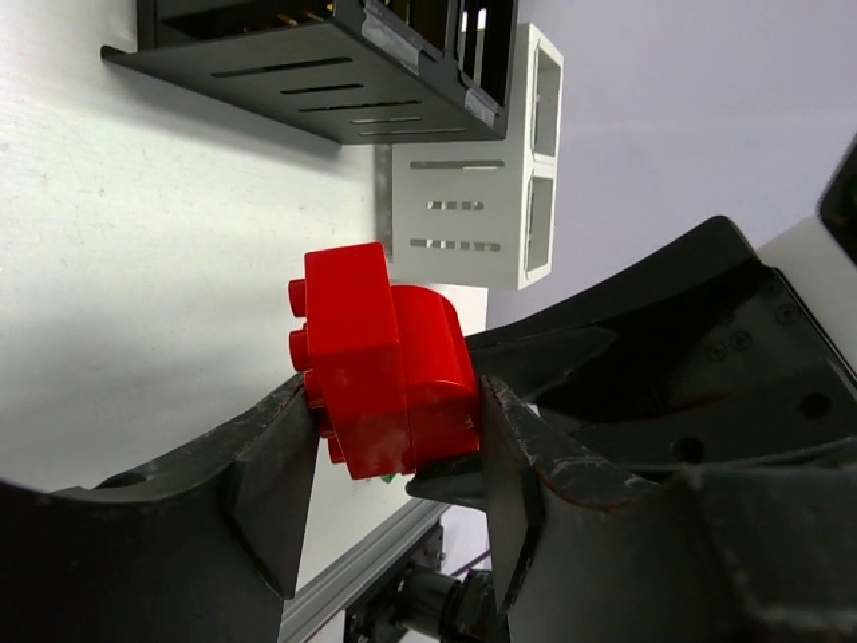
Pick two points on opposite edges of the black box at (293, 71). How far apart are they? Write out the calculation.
Actual size ~ 21.0 cm
Opposite edges: (141, 71), (510, 71)
Apparent size = 510 - 141 = 369 px
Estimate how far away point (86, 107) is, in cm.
23.1
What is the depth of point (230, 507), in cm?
7.6
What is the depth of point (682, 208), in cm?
66.5
